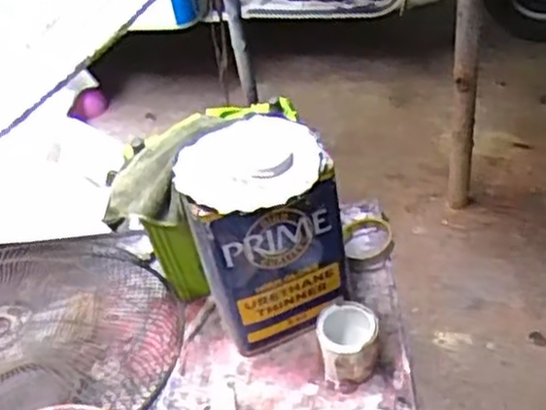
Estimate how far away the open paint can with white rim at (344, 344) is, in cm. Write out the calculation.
Endpoints: (347, 301), (347, 383)
Actual size ~ 9.8 cm
Size in the image = 383 - 301 = 82 px
Focal length ~ 740 px
Depth = focal length * actual size / size in the image = 740 * 9.8 / 82 = 88.4 cm
